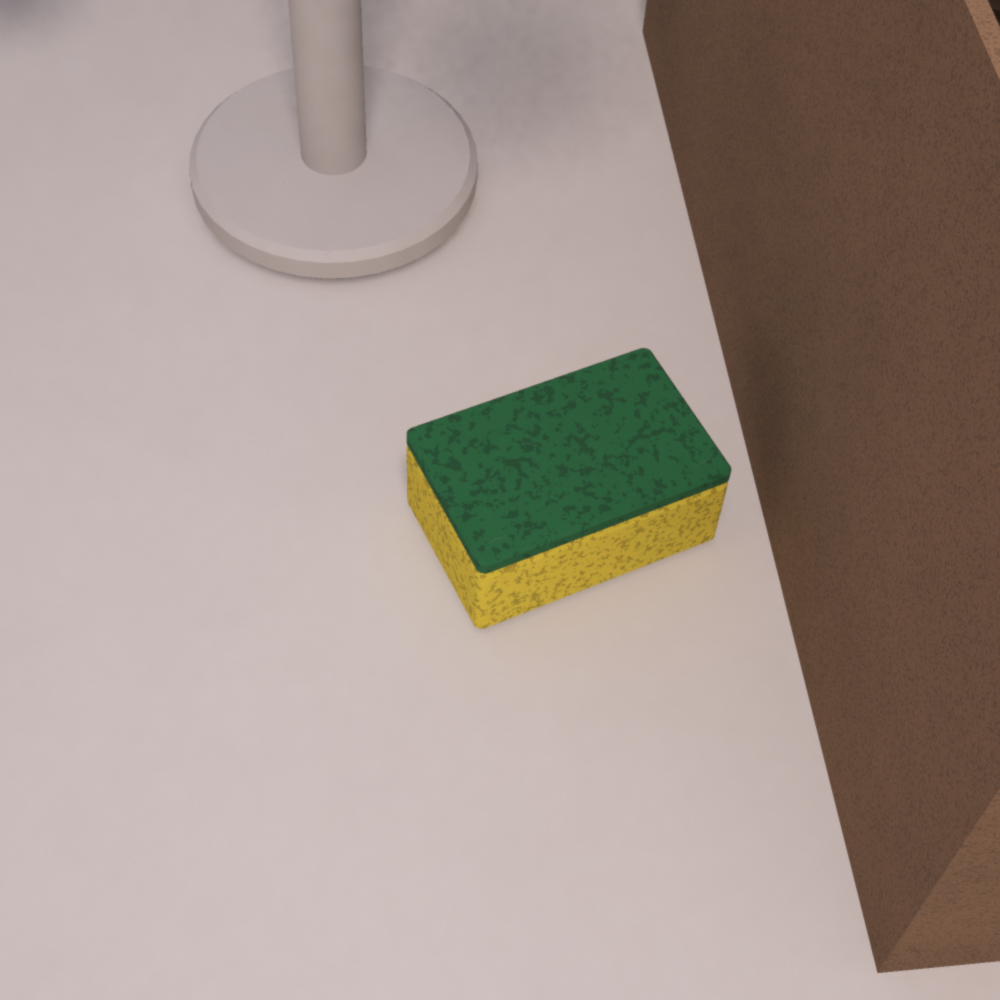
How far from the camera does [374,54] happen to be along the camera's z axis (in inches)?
25.84

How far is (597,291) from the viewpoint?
0.58 m

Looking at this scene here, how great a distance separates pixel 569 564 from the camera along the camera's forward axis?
1.608 ft

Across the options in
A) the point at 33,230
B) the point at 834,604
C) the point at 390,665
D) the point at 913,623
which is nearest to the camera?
the point at 913,623

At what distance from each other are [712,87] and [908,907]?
289mm

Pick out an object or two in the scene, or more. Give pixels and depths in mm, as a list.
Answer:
- sponge (564, 485): 486 mm

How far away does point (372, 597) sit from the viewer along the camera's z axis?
505mm

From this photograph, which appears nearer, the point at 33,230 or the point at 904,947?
the point at 904,947

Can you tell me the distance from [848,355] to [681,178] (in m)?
0.21

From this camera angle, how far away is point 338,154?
1.925ft

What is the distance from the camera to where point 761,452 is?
526mm

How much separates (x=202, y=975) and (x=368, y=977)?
45 mm

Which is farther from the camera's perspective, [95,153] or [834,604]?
[95,153]

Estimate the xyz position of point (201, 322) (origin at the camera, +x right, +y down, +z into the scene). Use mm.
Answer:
(-105, -63, 569)

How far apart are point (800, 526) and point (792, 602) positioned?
0.03 metres

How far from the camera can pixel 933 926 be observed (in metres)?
0.41

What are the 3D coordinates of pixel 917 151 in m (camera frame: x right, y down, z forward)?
(0.096, -0.080, 0.370)

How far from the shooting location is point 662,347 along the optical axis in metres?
0.57
